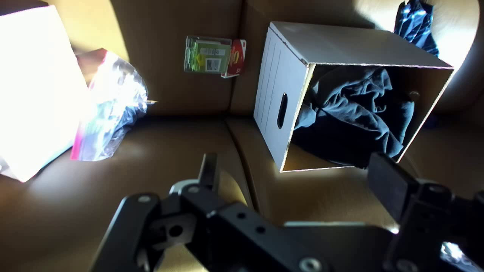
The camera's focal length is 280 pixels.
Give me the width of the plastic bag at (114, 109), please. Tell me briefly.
129 mm
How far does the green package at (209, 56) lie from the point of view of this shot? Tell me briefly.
Somewhere near 737 mm.
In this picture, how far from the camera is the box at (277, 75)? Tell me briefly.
712 mm from the camera.
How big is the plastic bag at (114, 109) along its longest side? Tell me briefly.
My estimate is 245 mm.
